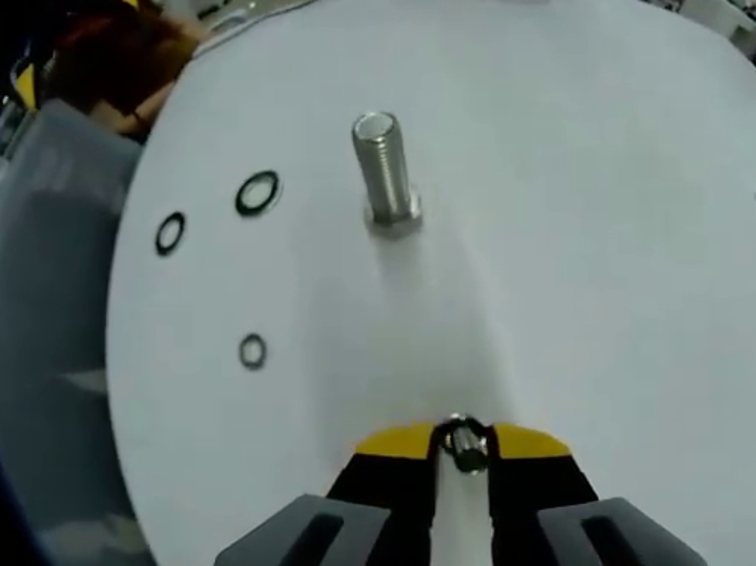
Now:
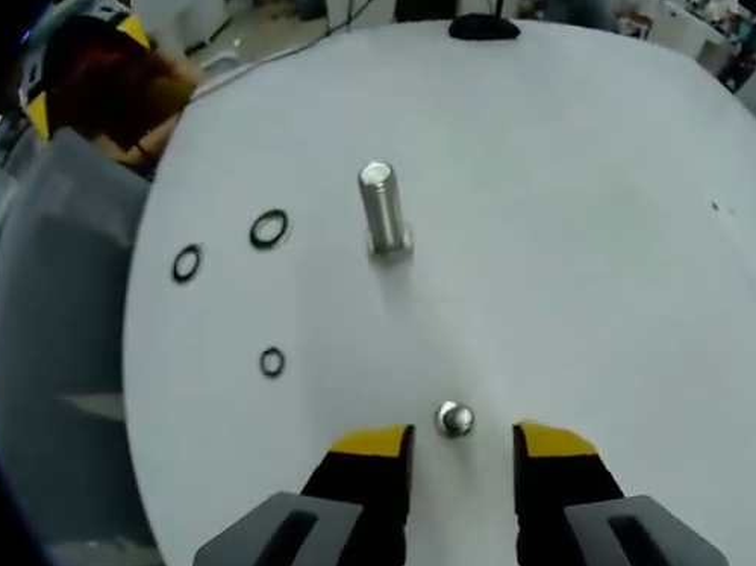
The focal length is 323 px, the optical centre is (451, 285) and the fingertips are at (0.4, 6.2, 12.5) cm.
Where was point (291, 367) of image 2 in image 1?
[274, 357]
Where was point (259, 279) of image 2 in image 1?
[246, 249]
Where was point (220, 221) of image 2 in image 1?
[209, 185]
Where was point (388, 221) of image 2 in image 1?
[391, 185]
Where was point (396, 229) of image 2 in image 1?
[400, 194]
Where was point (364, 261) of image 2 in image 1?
[363, 231]
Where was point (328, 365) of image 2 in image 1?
[317, 354]
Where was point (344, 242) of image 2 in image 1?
[341, 210]
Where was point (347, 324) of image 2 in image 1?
[341, 308]
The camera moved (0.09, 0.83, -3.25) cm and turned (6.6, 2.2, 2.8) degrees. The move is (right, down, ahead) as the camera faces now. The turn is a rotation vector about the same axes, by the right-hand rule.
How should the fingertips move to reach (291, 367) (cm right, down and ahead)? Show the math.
Match in image 1: (274, 357)
Lens distortion: noticeable, but triangulation still works here
Corrected for the turn = (274, 357) rotated by (-6.6, -2.2, -2.8) degrees = (256, 409)
Shift in y = 409 - 367 = 42 px
Pixels from centre = 409 - 285 = 124 px
Depth = (focal length * move down - pixels from centre * move ahead) / shift = (323 * 0.83 - 124 * (-3.25)) / 42 = (268.09 - (-403)) / 42 = 671.09 / 42 = 16.0 cm
Right of the camera ≈ -8.9 cm
Down from the camera ≈ 4.6 cm
Offset = (right, down, depth) - fingertips = (-8.9, 4.6, 16.0) - (0.4, 6.2, 12.5) = (-9.3, -1.6, 3.5) cm
Would the fingertips close on that exact spot? no
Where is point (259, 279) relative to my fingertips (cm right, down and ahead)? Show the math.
Match in image 1: (246, 249)
Lens distortion: too large to triangulate
Depth ≈ 19.2 cm
Right of the camera ≈ -13.0 cm
Down from the camera ≈ -0.4 cm
Offset = (right, down, depth) - fingertips = (-13.0, -0.4, 19.2) - (0.4, 6.2, 12.5) = (-13.4, -6.6, 6.7) cm
Would the fingertips close on that exact spot? no
